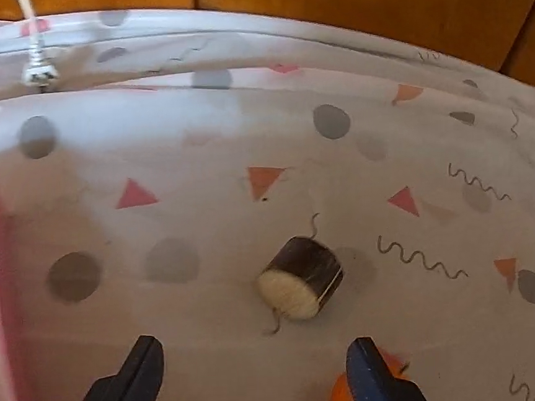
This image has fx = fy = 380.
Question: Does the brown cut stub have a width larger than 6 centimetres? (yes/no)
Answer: no

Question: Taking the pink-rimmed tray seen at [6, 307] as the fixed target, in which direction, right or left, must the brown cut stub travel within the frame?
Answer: left

